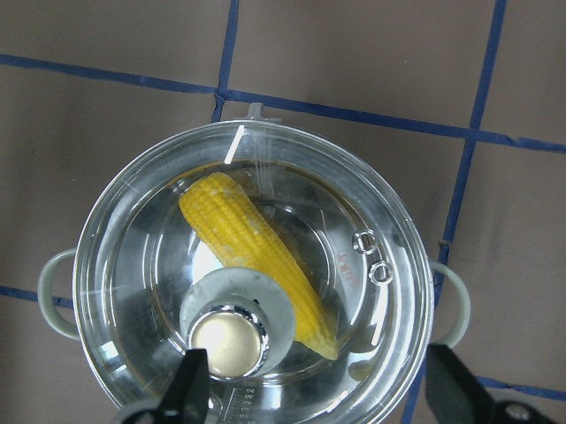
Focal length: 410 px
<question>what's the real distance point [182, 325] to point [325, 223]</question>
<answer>153 mm</answer>
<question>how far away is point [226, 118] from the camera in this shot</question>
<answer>392 mm</answer>
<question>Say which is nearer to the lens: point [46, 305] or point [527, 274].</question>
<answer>point [46, 305]</answer>
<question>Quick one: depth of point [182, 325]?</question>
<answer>242 mm</answer>
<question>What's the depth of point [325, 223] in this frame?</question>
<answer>348 mm</answer>
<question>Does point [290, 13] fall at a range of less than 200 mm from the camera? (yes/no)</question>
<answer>no</answer>
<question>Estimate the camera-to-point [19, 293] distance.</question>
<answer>429 mm</answer>
